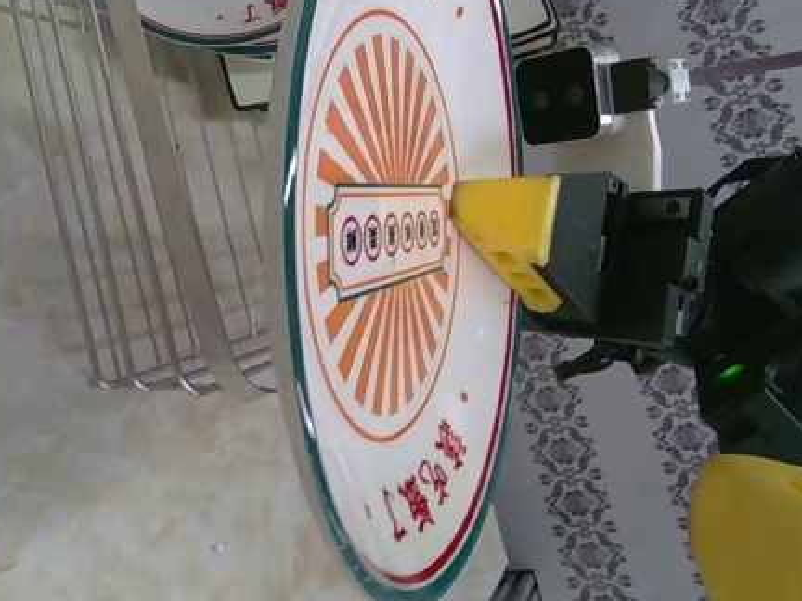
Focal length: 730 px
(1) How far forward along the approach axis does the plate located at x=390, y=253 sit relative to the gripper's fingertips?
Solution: 11.9 centimeters.
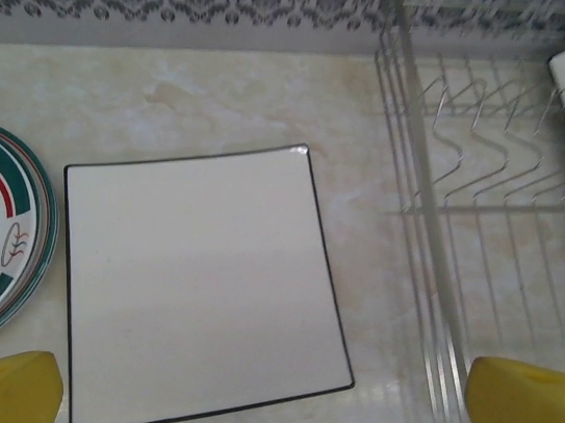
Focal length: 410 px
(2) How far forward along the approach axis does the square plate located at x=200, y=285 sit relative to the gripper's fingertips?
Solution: 22.4 centimeters.
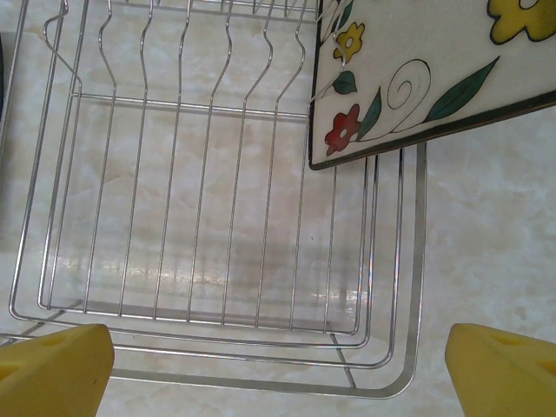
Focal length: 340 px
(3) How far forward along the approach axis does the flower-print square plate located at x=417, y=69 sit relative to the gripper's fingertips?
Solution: 16.7 centimeters.
